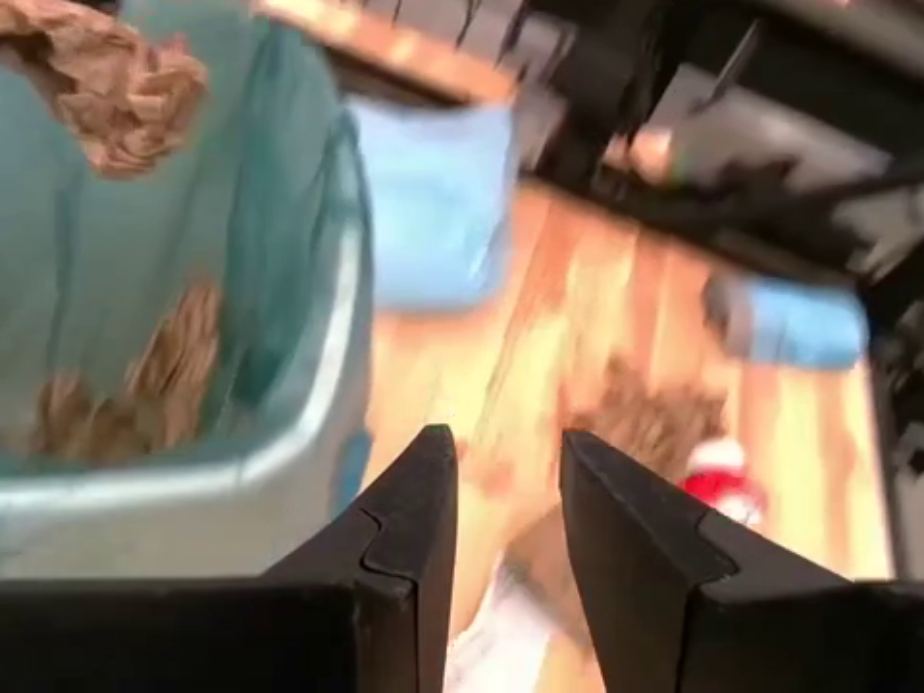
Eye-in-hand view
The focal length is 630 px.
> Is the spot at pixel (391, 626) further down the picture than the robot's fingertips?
Yep.
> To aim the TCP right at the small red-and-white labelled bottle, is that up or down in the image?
Judging by the wrist camera, the tool tip reaches alignment with the small red-and-white labelled bottle by moving down.
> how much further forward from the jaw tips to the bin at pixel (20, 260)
The remaining forward travel before the fingers are even with the bin is 7.5in.
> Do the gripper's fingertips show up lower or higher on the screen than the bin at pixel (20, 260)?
In the image, the gripper's fingertips appear lower than the bin at pixel (20, 260).
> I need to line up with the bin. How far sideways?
Laterally, the bin lies away from the gripper tips by 8.5in left.
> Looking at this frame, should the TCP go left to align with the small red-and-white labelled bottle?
nope
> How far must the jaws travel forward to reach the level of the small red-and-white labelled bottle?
Counting only the direction the gripper points, the small red-and-white labelled bottle is ahead of the jaw tips by 11.3in.
